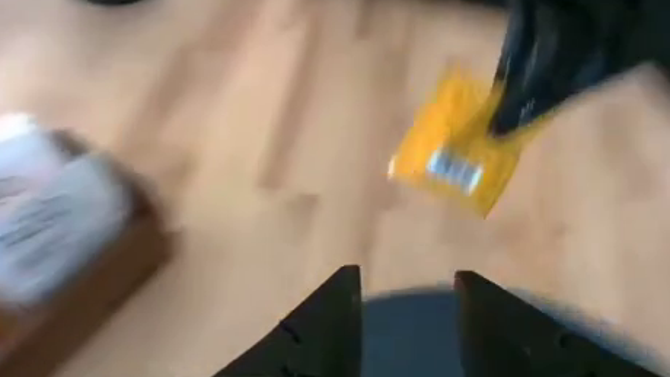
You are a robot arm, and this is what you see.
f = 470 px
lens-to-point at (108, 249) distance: 9.9 inches
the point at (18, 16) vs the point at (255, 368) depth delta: 13.6 inches
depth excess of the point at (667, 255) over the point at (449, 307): 2.1 inches
